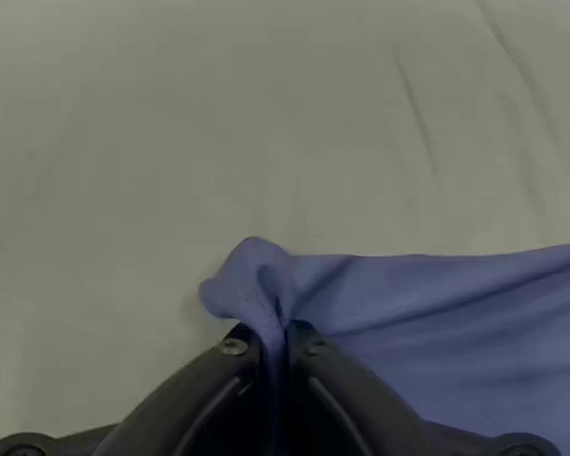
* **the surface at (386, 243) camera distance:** 13.2 centimeters
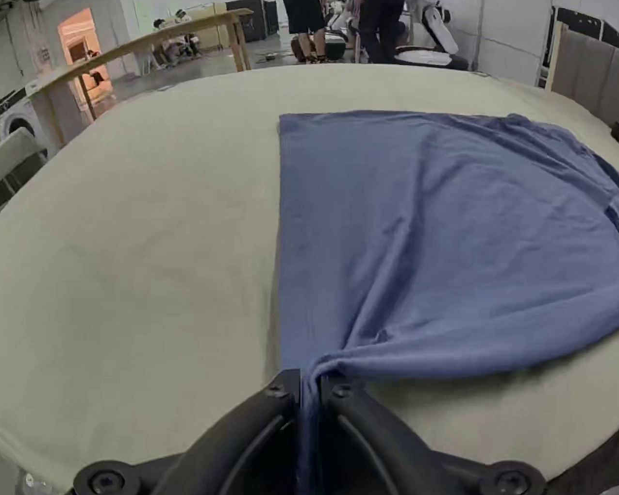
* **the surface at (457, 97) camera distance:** 55.0 centimeters
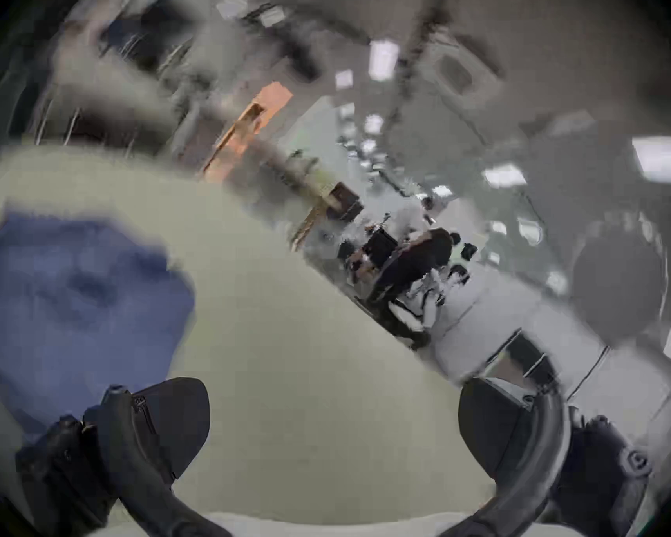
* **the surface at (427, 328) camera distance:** 256.1 centimeters
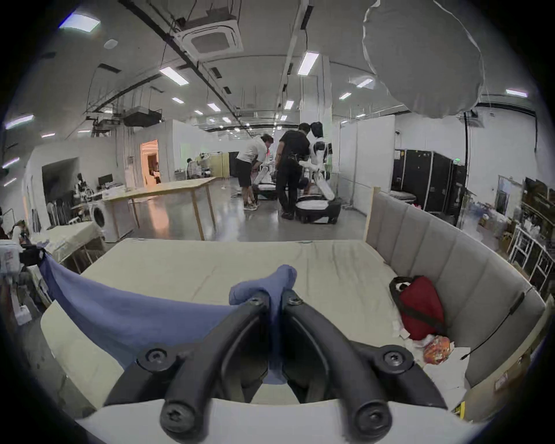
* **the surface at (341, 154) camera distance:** 341.4 centimeters
